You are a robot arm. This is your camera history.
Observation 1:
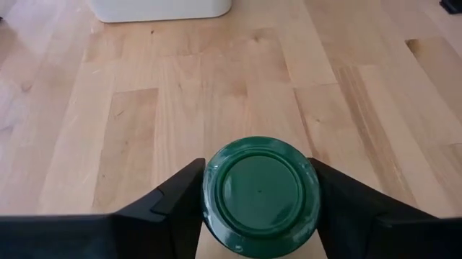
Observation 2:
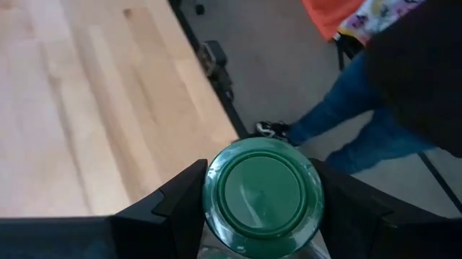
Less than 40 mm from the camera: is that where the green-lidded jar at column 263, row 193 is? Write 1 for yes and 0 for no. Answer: 0
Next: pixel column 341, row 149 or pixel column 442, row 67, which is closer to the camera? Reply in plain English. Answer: Between pixel column 341, row 149 and pixel column 442, row 67, the one more in the foreground is pixel column 442, row 67.
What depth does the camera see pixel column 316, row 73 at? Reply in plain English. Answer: From the viewpoint of this photo, pixel column 316, row 73 is 1742 mm away.
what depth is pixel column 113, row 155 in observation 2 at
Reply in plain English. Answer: Judging by eye, pixel column 113, row 155 in observation 2 is 319 mm from the camera.
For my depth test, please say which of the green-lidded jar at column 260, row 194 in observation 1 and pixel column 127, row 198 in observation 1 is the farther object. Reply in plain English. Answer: Between the green-lidded jar at column 260, row 194 in observation 1 and pixel column 127, row 198 in observation 1, the object deeper in the scene is pixel column 127, row 198 in observation 1.
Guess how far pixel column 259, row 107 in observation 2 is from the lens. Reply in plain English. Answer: The camera's distance to pixel column 259, row 107 in observation 2 comes out to 1454 mm.
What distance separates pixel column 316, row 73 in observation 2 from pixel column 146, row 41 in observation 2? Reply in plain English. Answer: The straight-line distance between pixel column 316, row 73 in observation 2 and pixel column 146, row 41 in observation 2 is 1562 mm.
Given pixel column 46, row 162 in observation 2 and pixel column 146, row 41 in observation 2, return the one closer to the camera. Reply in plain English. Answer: Depth-wise, of pixel column 46, row 162 in observation 2 and pixel column 146, row 41 in observation 2, the nearer is pixel column 46, row 162 in observation 2.
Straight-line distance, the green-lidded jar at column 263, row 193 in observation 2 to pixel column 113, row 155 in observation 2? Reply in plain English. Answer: Measured in 3D, the distance from the green-lidded jar at column 263, row 193 in observation 2 to pixel column 113, row 155 in observation 2 is 294 mm.
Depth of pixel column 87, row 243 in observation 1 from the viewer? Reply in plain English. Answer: The photo places pixel column 87, row 243 in observation 1 at a depth of 36 mm.
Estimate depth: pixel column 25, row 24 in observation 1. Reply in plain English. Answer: Pixel column 25, row 24 in observation 1 sits 310 mm from the camera.
